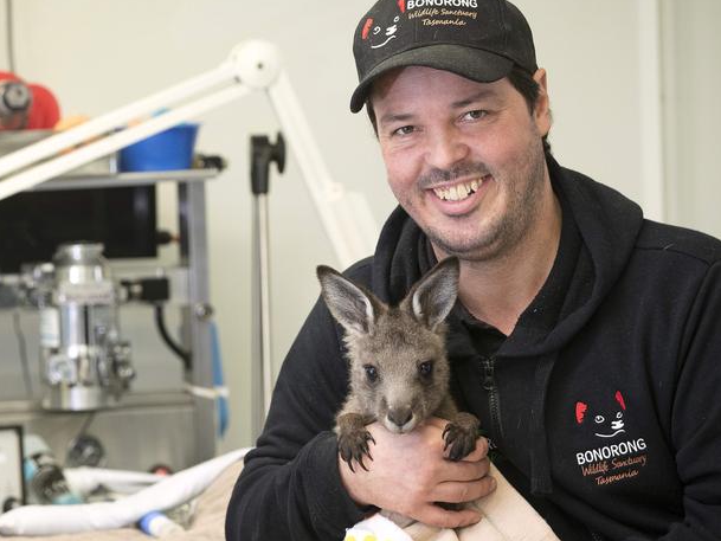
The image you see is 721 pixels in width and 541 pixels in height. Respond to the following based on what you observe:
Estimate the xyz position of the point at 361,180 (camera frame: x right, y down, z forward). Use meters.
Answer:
(0.00, -0.33, 4.24)

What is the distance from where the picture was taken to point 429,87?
162cm

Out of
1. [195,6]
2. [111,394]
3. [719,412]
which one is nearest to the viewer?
[719,412]

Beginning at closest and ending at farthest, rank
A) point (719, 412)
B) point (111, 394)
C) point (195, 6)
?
point (719, 412), point (111, 394), point (195, 6)

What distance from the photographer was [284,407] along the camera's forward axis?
1800 millimetres

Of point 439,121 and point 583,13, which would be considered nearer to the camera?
point 439,121

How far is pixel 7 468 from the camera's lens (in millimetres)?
2742

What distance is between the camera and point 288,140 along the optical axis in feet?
8.81

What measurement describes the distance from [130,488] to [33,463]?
0.81ft

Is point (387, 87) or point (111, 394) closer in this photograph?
point (387, 87)

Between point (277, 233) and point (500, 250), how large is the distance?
259 cm

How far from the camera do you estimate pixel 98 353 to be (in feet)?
10.2

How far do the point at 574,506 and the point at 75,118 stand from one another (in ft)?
6.50

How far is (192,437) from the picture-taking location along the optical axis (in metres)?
3.28

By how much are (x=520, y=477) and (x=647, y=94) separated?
9.78 feet

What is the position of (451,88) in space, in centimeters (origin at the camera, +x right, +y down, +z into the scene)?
(13, -25, 161)

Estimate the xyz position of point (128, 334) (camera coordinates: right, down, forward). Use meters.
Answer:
(-0.82, 0.23, 4.11)

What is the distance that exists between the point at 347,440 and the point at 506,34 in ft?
1.97

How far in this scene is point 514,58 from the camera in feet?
5.25

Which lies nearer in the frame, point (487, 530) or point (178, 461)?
point (487, 530)

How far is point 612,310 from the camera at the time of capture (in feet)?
5.21

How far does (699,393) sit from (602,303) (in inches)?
7.2

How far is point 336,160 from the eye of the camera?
4.22 m
